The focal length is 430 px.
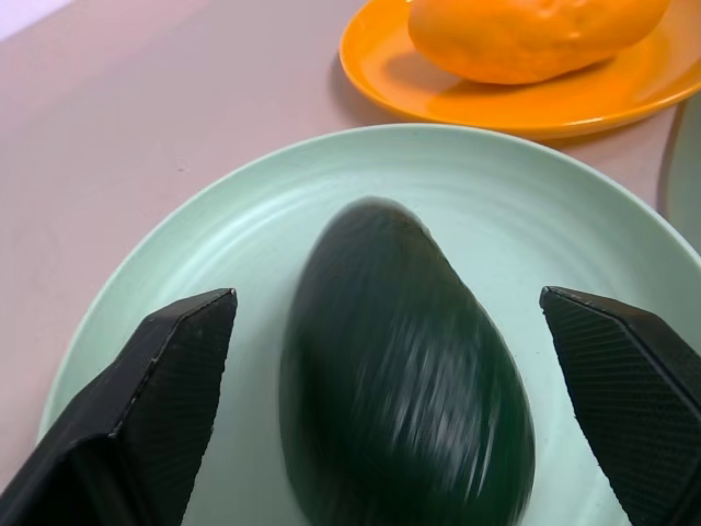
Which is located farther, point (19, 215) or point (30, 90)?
point (30, 90)

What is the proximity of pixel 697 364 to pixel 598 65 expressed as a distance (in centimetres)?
19.8

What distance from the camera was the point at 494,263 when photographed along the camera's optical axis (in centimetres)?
15.7

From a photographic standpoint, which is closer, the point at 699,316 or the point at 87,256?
the point at 699,316

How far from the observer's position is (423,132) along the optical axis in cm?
18.3

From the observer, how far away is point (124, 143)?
0.267 meters

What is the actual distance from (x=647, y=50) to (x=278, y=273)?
206 mm

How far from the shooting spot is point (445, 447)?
0.264 ft

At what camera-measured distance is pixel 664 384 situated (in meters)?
0.063

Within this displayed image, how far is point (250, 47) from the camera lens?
1.027 ft

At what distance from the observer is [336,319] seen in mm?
101

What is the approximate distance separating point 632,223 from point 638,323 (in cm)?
8.7

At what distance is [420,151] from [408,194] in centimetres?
2.0

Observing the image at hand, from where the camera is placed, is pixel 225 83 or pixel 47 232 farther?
pixel 225 83

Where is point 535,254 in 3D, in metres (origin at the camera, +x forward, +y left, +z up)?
(0.154, -0.066, 0.004)

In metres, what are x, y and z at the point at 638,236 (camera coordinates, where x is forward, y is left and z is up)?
(0.142, -0.095, 0.010)

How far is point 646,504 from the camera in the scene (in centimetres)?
6.5
